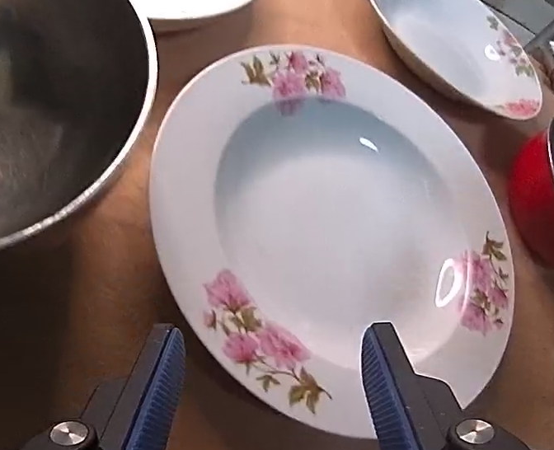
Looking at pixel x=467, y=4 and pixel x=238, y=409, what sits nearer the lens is pixel x=238, y=409.
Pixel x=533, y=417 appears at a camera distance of 26 centimetres.
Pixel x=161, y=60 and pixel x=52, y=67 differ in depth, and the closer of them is pixel x=52, y=67.
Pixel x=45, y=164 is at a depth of 17 centimetres.
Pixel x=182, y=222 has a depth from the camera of 19 centimetres.
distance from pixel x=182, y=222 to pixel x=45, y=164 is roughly 6 centimetres
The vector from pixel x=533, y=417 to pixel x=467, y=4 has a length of 34 centimetres.
